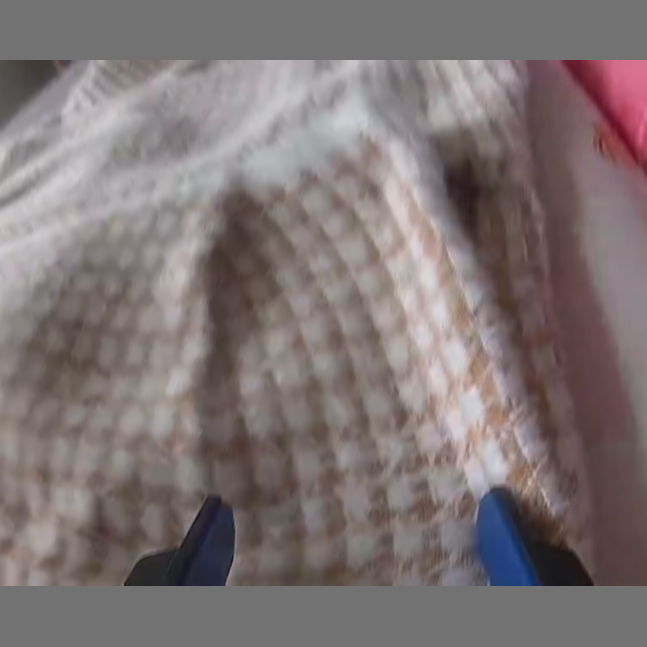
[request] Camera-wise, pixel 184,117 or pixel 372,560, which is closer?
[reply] pixel 372,560
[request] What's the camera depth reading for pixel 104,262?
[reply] 18.7cm
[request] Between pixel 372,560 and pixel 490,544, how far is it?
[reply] 3.1cm
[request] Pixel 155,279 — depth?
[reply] 18.1cm
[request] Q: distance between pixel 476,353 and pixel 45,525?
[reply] 12.9cm
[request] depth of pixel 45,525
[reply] 13.0cm
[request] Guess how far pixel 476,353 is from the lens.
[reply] 12.7cm
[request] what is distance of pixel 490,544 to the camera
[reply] 9.9cm
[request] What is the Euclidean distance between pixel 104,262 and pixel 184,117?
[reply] 13.4cm
